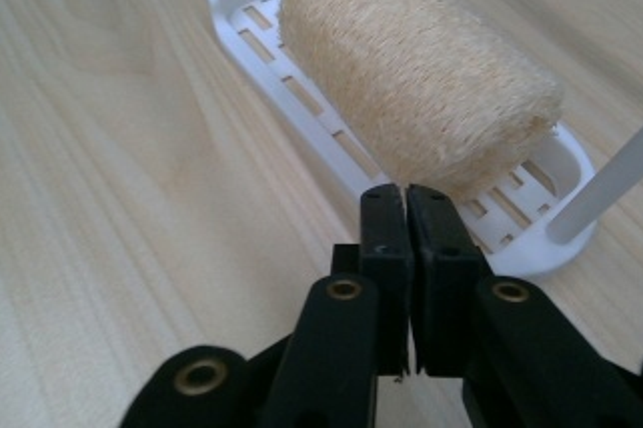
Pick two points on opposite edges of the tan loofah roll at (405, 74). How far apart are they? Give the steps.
Physical size ≈ 4.4 cm
Edge pixels: (357, 133), (460, 9)
Apparent size = √((460 - 357)² + (133 - 9)²) = 161 px
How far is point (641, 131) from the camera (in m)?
0.085
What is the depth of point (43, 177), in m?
0.140
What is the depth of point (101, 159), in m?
0.144
